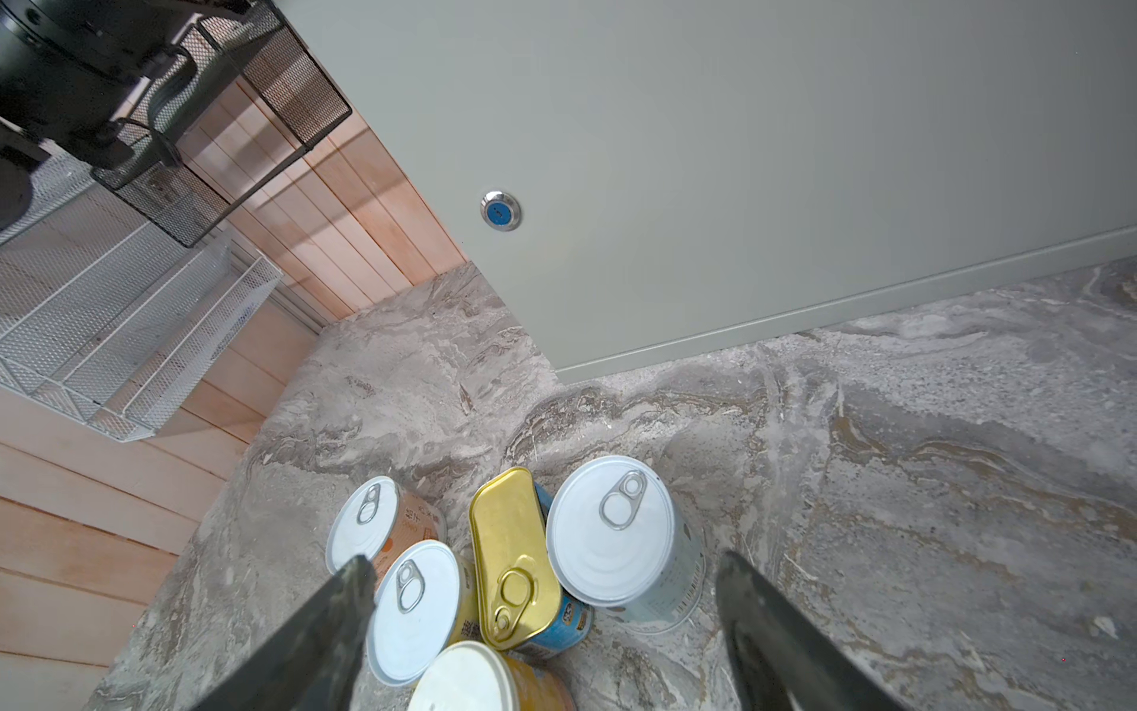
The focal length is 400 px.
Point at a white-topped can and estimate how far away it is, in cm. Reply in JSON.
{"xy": [625, 549], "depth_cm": 20.3}
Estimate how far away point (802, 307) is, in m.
0.28
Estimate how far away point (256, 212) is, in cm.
73.3
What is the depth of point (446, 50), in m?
0.20
